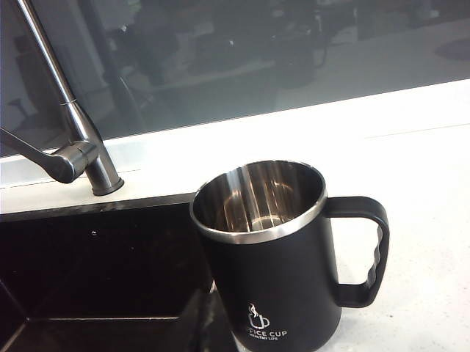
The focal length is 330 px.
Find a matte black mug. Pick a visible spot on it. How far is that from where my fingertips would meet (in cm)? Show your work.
Where the fingertips would meet: pixel (207, 304), depth ≈ 9.6 cm
Matte black mug: pixel (261, 215), depth ≈ 24.9 cm
Ahead = object depth − fingertip depth = 24.9 − 9.6 = 15.3 cm
Right of the fingertips ≈ 2.6 cm
Down from the fingertips ≈ -0.6 cm
Total distance = √(ahead² + right² + down²) = √(15.3² + 2.6² + (-0.6)²) = 15.5 cm
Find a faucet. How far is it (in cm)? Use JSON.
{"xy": [85, 154], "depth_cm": 47.0}
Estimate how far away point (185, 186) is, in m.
0.47
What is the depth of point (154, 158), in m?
0.55
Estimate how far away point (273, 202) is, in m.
0.24
